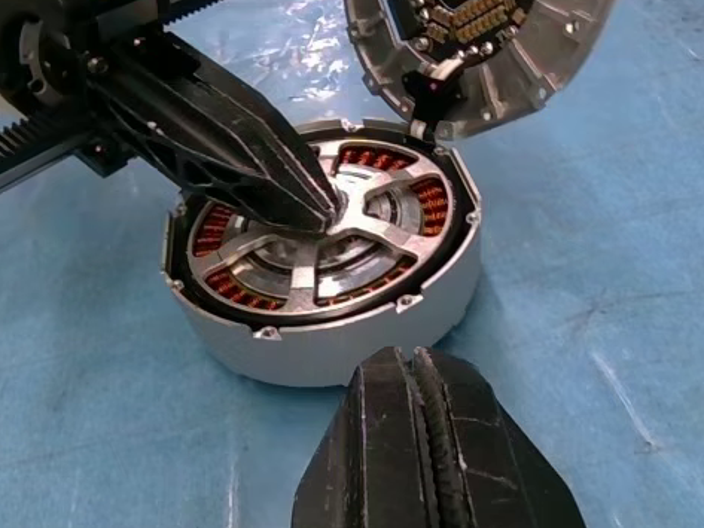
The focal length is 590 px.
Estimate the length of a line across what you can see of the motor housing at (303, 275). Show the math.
Actual size: about 8.7 cm
Opposite edges: (203, 340), (466, 171)
Size in the image = sqrt((466 - 203)^2 + (340 - 171)^2) = 313 px
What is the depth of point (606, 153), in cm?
22.0
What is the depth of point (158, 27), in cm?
15.8
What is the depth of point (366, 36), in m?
0.178
